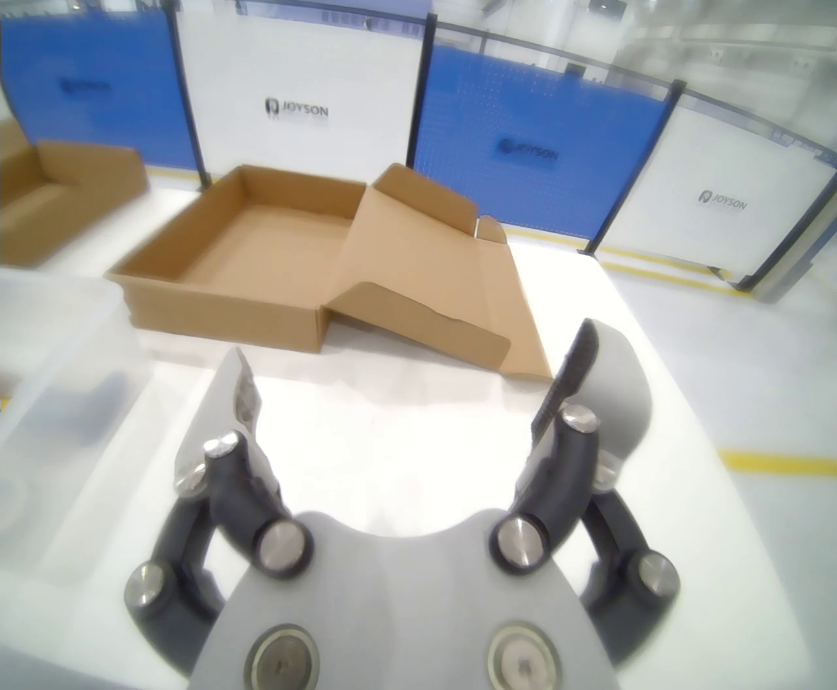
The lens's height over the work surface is 10.8 inches.
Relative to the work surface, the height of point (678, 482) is 0.0 inches.
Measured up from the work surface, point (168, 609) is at 7.3 inches.
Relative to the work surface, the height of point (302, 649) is 8.0 inches.
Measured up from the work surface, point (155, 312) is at 1.2 inches.
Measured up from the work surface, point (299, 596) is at 7.9 inches.
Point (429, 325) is 2.4 inches above the work surface.
